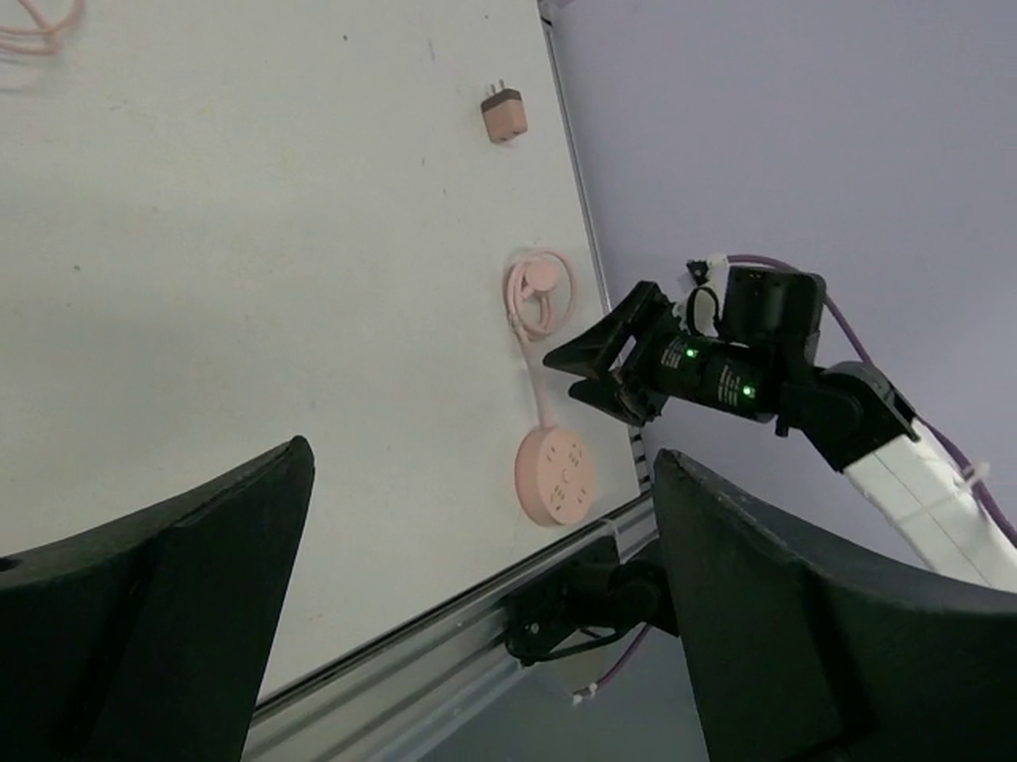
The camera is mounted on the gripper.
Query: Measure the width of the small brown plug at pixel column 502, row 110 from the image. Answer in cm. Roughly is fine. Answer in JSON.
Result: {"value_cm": 5}
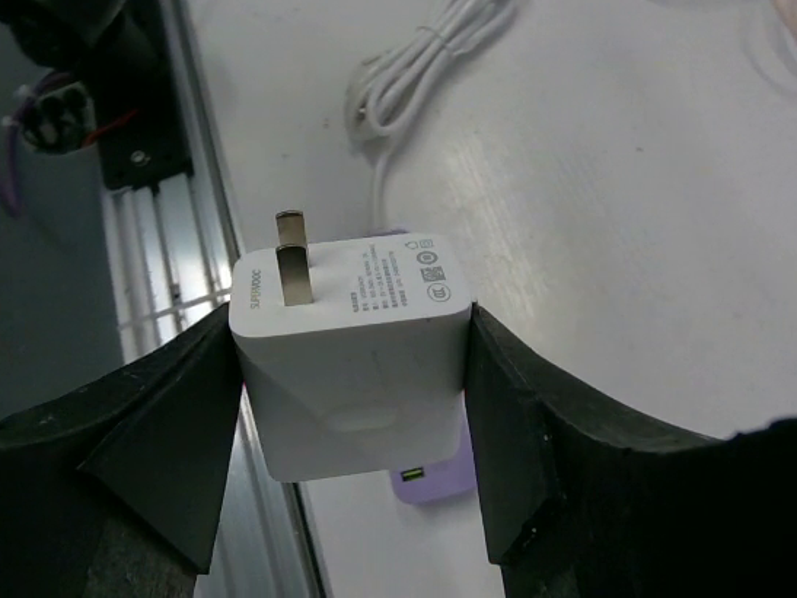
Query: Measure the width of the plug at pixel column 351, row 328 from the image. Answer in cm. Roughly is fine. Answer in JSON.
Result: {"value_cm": 5}
